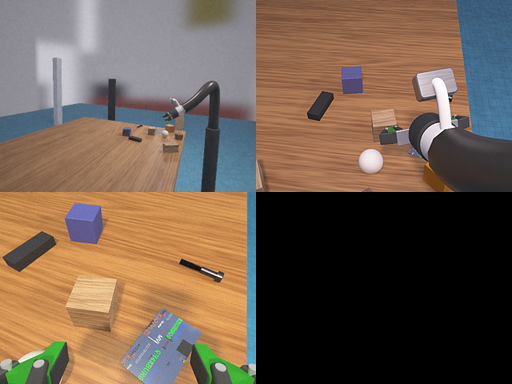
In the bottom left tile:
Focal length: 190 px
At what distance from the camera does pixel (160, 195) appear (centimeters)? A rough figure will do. ~42 centimeters
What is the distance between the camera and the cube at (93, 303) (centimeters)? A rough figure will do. ~19 centimeters
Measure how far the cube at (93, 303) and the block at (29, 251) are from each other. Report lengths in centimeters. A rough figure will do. ~16 centimeters
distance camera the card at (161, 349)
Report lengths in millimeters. ~204 millimeters
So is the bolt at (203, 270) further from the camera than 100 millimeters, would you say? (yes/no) Yes
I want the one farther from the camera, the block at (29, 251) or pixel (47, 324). The block at (29, 251)
